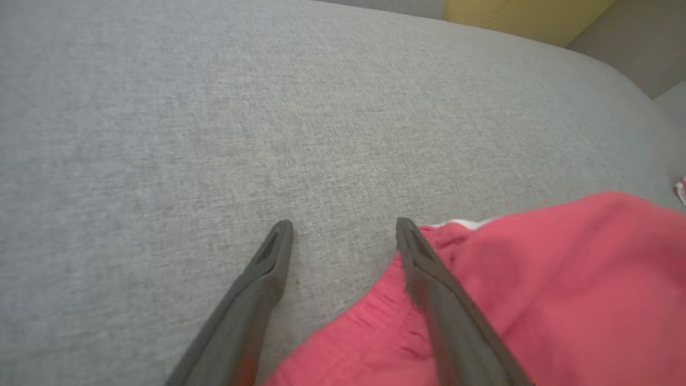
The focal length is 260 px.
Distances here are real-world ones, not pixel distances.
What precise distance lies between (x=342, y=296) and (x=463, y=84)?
175 millimetres

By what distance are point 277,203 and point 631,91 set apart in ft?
1.707

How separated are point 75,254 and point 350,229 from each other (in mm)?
92

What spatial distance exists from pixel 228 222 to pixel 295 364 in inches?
2.11

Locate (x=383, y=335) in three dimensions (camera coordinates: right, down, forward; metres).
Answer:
(0.014, 0.045, 0.089)

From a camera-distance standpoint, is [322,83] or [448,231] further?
[322,83]

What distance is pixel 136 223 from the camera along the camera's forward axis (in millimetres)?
87

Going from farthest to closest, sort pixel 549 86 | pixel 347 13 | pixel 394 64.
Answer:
pixel 549 86, pixel 347 13, pixel 394 64

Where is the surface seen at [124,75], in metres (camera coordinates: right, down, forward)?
(-0.098, -0.058, 0.112)

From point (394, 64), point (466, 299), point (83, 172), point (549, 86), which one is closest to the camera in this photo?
point (466, 299)

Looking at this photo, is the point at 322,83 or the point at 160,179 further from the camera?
the point at 322,83

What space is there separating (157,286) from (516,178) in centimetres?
18.3

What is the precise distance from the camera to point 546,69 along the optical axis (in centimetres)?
25.8

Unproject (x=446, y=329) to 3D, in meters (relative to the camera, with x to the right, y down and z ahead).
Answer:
(0.025, 0.031, 0.064)

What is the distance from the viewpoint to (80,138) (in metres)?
0.094

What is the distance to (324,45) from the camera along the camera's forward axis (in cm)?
16.4

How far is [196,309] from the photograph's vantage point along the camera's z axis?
82 millimetres

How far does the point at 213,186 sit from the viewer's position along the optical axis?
0.100 metres

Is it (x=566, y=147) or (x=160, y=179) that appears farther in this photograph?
(x=566, y=147)

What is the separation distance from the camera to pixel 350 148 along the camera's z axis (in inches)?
5.02

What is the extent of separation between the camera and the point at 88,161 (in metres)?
0.091

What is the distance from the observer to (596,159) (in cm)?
19.6

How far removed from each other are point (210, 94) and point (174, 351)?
4.16 inches
